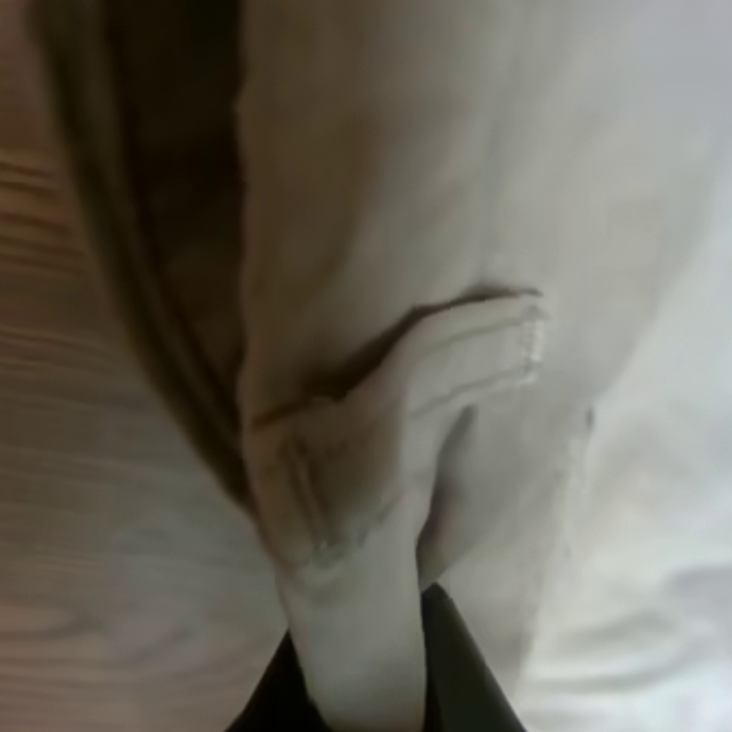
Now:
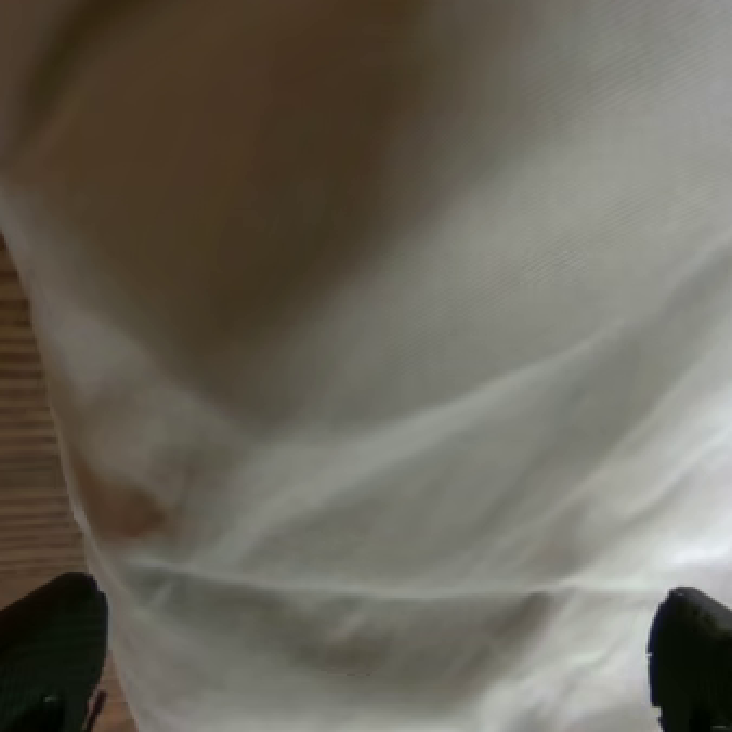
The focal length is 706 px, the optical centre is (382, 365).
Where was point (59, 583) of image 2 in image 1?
on the gripper
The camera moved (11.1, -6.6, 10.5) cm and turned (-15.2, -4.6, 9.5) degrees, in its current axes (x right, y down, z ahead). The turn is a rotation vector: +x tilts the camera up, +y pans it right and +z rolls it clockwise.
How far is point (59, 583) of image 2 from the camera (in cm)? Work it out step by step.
In image 1: it moves with the camera, so can't triangulate
Estimated depth ≈ 8.6 cm
